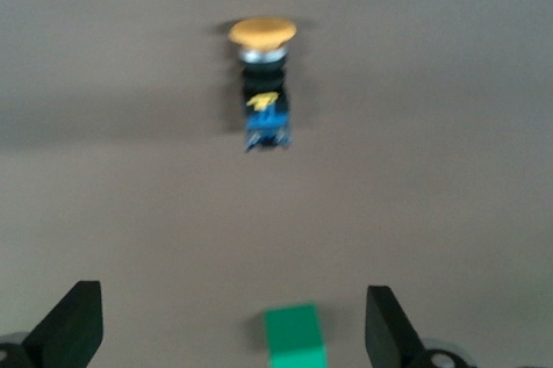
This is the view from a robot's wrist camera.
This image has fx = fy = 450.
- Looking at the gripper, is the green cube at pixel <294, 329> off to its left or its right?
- Right.
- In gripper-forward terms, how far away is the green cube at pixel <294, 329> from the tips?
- 9.1 inches.
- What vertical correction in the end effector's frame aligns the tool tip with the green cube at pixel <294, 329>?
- 5.1 inches down.
